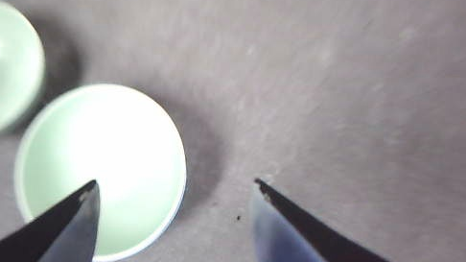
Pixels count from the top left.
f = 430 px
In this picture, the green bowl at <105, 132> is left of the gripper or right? left
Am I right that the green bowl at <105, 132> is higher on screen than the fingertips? yes
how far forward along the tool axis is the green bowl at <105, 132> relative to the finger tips approximately 10.2 in
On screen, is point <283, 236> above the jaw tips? no
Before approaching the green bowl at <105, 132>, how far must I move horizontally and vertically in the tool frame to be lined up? left: 2.6 in and down: 3.9 in
